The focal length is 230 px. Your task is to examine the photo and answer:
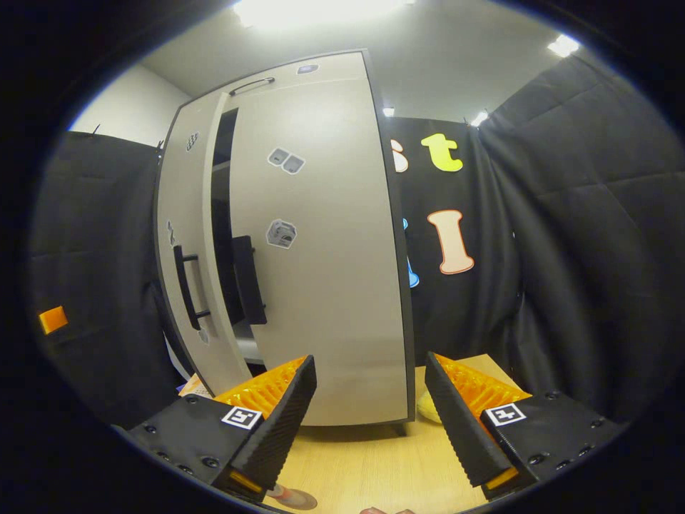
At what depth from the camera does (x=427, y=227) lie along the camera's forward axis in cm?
94.0

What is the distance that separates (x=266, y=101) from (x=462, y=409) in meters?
0.477

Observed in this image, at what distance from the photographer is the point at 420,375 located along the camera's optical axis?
723 millimetres

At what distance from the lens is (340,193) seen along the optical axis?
30.7 centimetres

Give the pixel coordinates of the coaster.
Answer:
(300, 495)

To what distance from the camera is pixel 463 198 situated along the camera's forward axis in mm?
976

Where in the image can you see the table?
(367,464)

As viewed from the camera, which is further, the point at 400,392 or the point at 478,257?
the point at 478,257

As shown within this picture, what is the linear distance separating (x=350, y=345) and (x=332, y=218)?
0.703 ft

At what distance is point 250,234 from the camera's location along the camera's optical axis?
0.987 ft

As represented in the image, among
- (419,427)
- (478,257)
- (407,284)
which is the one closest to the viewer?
(407,284)

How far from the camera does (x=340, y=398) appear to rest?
0.332 meters

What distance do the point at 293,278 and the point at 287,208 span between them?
0.360 ft

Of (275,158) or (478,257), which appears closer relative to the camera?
(275,158)

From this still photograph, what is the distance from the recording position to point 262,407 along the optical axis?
79mm

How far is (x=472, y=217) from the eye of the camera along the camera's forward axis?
0.965m

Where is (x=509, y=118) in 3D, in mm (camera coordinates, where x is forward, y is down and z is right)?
(698, -809, 795)

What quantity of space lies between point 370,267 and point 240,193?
224mm

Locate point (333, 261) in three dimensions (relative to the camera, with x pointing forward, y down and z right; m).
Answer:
(0.314, 0.007, -0.012)
